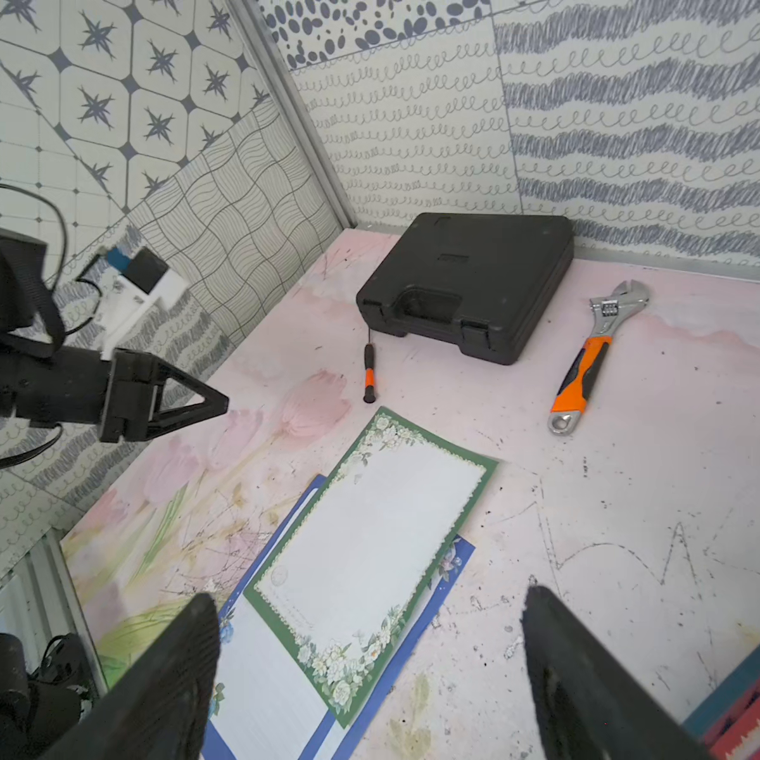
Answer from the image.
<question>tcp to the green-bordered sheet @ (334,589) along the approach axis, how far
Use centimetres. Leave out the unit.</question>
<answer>22.2</answer>
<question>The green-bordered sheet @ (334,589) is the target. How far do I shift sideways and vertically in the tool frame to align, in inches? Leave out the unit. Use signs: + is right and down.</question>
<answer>[-1.3, 10.9]</answer>
